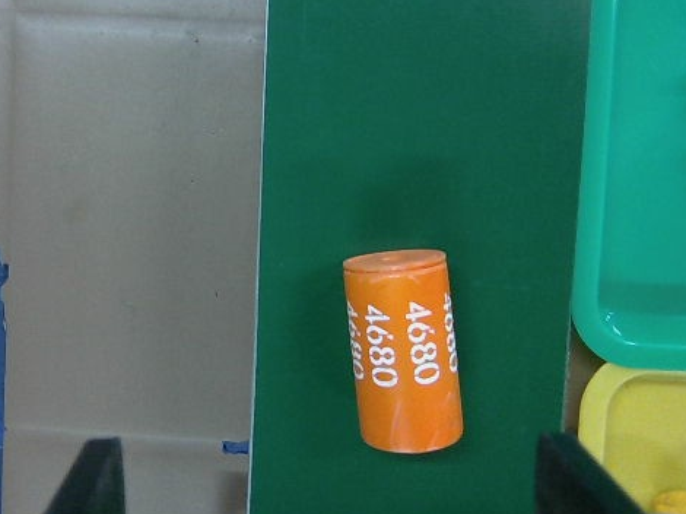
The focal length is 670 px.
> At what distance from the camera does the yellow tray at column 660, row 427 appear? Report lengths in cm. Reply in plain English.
The distance between the lens and the yellow tray at column 660, row 427 is 38.6 cm.
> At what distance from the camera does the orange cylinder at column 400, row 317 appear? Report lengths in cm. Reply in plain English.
The distance between the lens and the orange cylinder at column 400, row 317 is 28.8 cm.
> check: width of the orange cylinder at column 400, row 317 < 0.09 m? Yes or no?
Yes.
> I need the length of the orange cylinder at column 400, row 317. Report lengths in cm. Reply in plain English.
Taking its longest dimension, the orange cylinder at column 400, row 317 measures about 9.0 cm.
